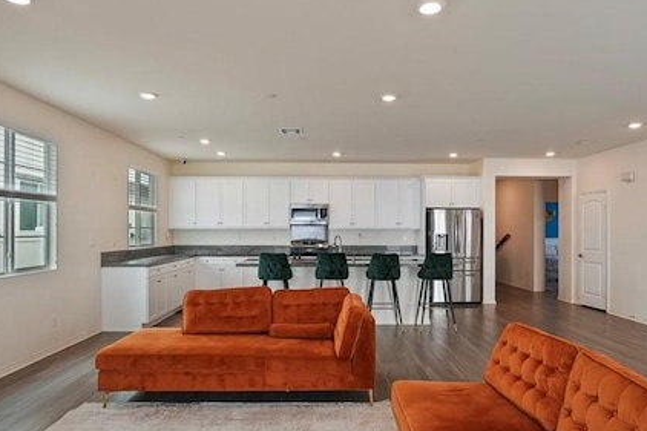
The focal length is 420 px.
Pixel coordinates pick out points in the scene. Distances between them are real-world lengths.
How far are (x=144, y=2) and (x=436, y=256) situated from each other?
4.48m

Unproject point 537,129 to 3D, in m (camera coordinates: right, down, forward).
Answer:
(2.81, -1.12, 5.44)

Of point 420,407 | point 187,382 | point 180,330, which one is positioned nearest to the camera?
point 420,407

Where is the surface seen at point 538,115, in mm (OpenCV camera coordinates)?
(2482, -1145, 4785)

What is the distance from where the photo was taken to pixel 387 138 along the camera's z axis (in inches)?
237

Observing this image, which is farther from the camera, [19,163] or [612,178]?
[612,178]

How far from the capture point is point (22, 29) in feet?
9.23

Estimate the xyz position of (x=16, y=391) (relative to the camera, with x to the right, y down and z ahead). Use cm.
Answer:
(-254, 146, 353)

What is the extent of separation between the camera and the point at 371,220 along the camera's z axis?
26.3 ft

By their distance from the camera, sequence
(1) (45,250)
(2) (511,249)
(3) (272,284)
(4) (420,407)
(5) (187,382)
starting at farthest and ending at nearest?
(2) (511,249), (3) (272,284), (1) (45,250), (5) (187,382), (4) (420,407)

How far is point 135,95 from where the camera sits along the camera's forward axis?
4.19 m

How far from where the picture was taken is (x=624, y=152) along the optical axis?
21.3 feet

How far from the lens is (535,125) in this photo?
5.21 meters

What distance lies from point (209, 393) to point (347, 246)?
4983 mm

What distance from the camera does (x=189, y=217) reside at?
8072 mm

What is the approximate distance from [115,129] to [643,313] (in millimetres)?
7909

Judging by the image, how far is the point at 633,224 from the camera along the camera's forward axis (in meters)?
6.26

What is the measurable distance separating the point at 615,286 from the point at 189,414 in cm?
671

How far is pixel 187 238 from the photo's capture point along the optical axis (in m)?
8.28

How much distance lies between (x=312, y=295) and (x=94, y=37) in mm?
2606

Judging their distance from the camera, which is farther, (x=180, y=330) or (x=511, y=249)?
(x=511, y=249)

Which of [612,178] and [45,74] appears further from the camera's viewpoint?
[612,178]

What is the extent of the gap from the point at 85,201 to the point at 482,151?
5890 millimetres
